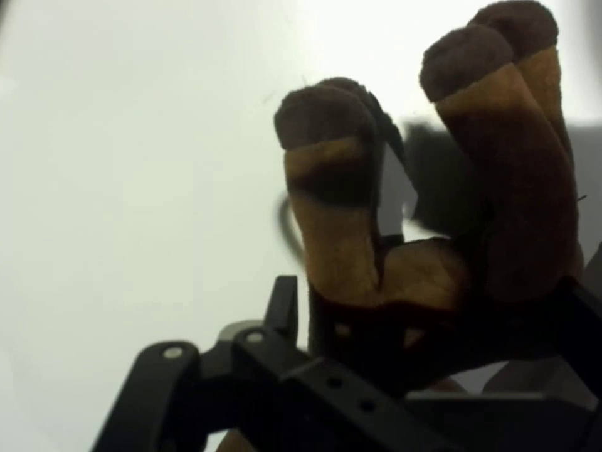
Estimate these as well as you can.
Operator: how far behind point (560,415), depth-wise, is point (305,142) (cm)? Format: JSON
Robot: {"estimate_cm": 5.2}
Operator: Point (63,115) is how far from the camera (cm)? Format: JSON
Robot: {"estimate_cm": 23.8}
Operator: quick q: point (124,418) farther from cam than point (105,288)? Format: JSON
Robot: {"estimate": false}
